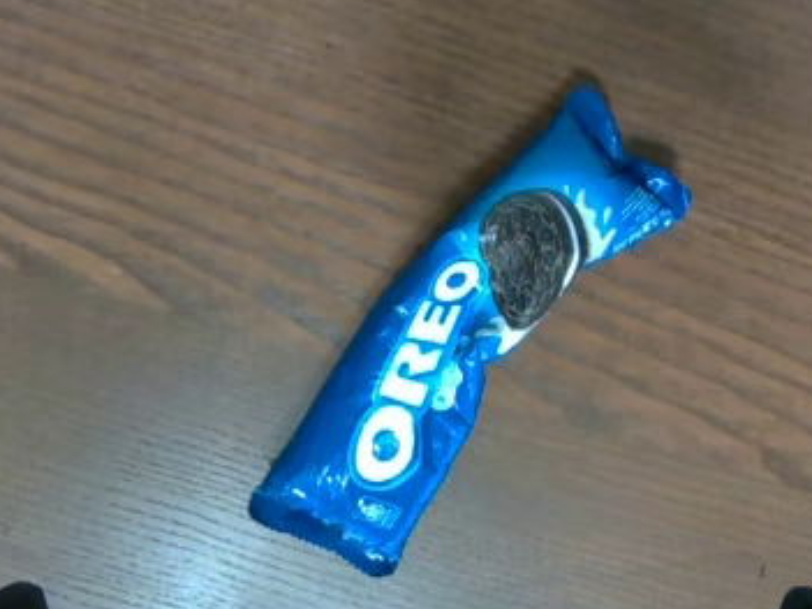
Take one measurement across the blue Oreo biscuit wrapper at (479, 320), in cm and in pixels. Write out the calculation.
Real span ≈ 18.7 cm
Edges: (303, 536), (624, 143)
Apparent span = √((624 − 303)² + (536 − 143)²) = 507 px
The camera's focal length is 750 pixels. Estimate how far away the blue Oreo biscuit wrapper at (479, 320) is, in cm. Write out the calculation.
Depth = focal length × real span ÷ apparent span = 750 × 18.7 ÷ 507 = 27.7 cm
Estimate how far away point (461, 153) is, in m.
0.291
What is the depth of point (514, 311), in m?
0.265
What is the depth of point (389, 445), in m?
0.271
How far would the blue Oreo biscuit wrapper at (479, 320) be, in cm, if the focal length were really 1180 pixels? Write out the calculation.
Depth = focal length × real span ÷ apparent span = 1180 × 18.7 ÷ 507 = 43.5 cm
